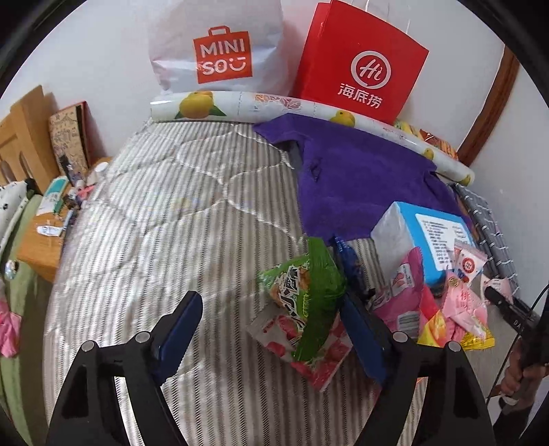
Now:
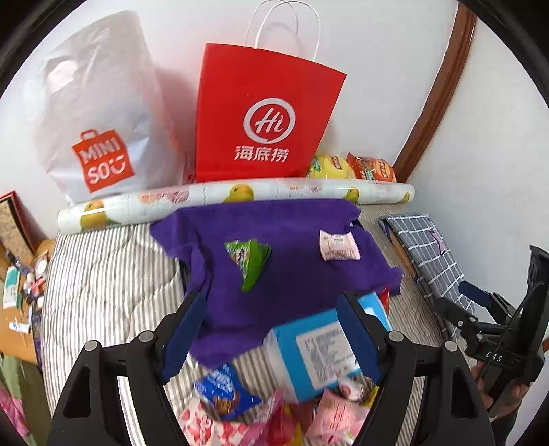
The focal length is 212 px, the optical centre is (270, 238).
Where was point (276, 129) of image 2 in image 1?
[375, 78]
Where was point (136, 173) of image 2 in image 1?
[254, 75]
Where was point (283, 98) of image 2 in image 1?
[384, 55]
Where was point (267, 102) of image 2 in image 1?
[371, 53]
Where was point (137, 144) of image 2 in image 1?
[262, 51]
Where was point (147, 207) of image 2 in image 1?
[259, 103]
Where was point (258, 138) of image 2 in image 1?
[360, 80]
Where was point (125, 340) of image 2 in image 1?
[214, 202]
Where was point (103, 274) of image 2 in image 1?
[197, 149]
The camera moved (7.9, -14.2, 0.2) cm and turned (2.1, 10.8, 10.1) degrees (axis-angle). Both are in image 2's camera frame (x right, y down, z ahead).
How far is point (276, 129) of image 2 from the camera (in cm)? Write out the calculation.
Same point in image 1: (375, 78)
Lens distortion: too large to triangulate
Depth ≈ 31.4 cm
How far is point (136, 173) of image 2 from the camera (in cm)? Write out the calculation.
Same point in image 1: (254, 75)
Lens distortion: too large to triangulate
Depth ≈ 25.7 cm
